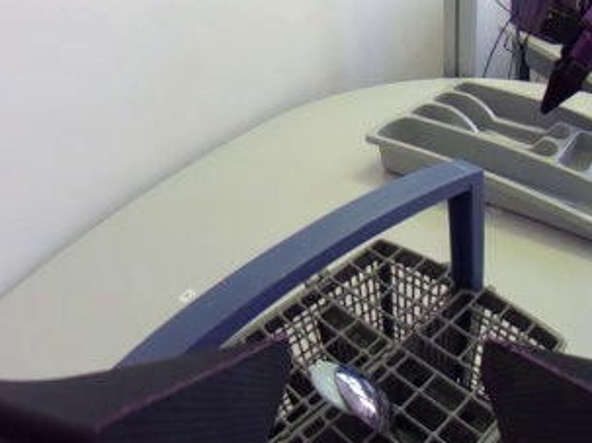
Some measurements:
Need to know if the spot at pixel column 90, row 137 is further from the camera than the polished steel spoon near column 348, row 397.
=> yes
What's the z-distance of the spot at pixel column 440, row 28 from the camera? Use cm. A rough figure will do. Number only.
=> 123
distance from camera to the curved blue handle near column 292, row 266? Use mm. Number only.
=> 152
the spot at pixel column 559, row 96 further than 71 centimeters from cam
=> no
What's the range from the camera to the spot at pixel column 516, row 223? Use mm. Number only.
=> 471
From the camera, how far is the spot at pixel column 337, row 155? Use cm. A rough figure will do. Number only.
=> 68
